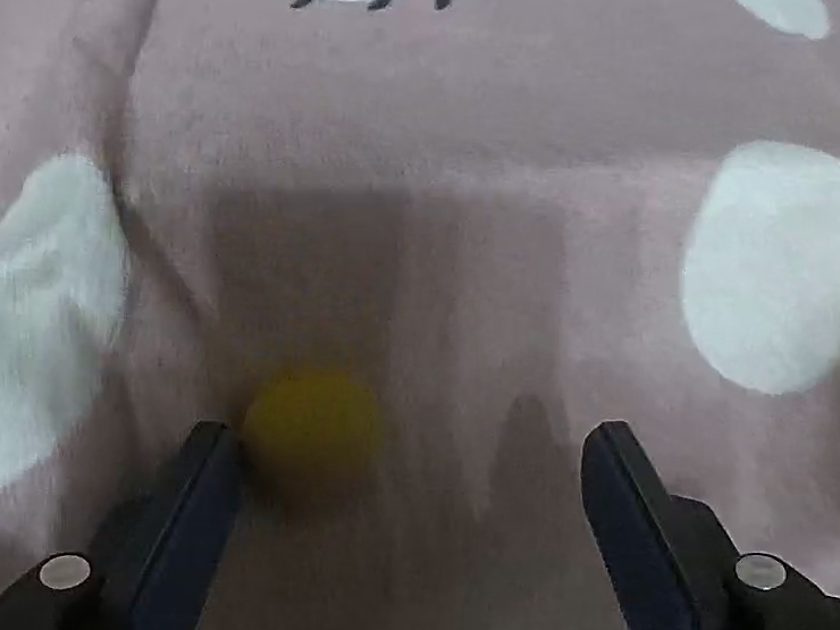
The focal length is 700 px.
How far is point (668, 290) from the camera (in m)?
0.16
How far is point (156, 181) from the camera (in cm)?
12.8
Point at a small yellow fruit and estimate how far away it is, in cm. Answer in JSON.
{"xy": [309, 422], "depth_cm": 11.8}
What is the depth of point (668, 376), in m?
0.16
